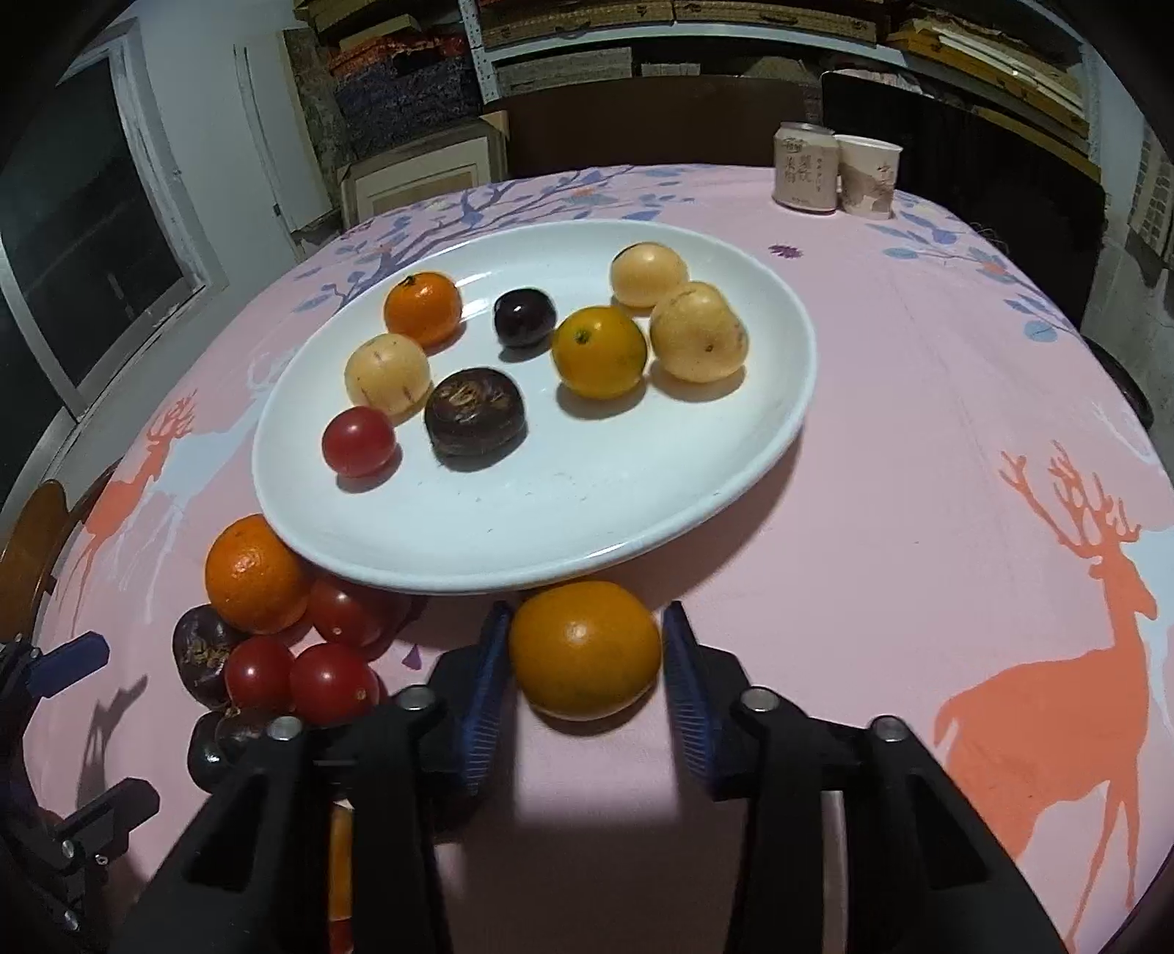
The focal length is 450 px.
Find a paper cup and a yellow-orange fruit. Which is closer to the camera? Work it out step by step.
Paper cup: at (870, 177), depth: about 28.5 cm
Yellow-orange fruit: at (585, 650), depth: about 9.8 cm
Depths: 9.8 < 28.5
Closer to the camera: yellow-orange fruit
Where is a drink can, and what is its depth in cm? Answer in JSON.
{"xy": [806, 169], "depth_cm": 30.0}
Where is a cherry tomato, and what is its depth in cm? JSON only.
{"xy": [358, 441], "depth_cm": 16.1}
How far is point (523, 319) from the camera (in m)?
0.198
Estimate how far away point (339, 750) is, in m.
0.066
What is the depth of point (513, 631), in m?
0.108
